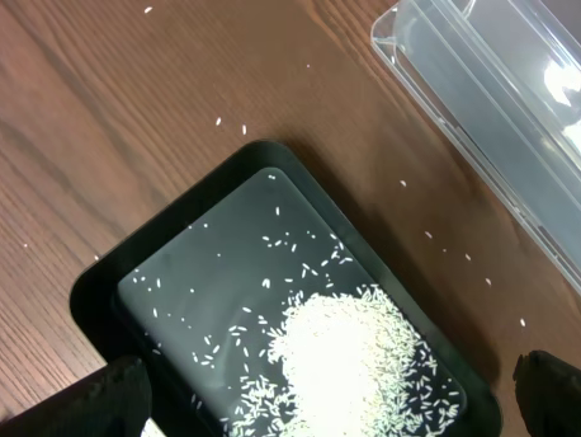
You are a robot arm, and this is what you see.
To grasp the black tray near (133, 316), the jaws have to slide left.
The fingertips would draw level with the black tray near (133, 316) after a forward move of eighteen centimetres.
